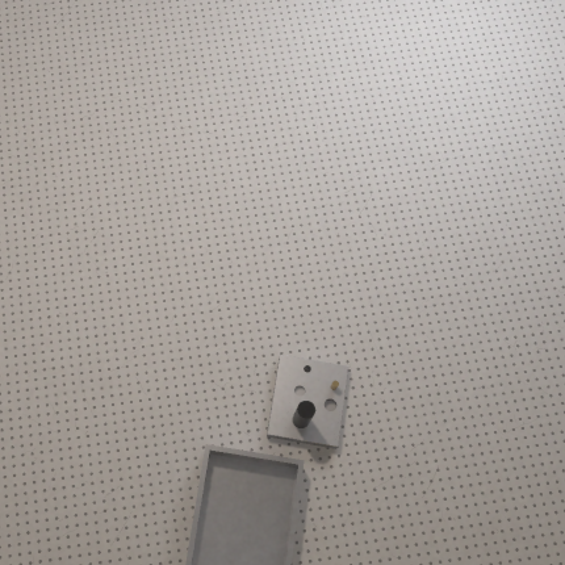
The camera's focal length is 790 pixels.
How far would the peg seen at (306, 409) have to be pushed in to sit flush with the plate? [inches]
~2.0 inches.
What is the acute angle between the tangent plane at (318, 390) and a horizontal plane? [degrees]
~0°.
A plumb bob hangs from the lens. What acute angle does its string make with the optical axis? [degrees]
~22°.
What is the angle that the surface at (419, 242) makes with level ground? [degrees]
~0°.
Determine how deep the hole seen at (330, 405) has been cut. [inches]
~0.3 inches.
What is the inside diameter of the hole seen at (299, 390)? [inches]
~0.5 inches.
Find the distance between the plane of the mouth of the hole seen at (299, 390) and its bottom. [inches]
~0.2 inches.
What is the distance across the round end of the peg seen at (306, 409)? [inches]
~0.7 inches.
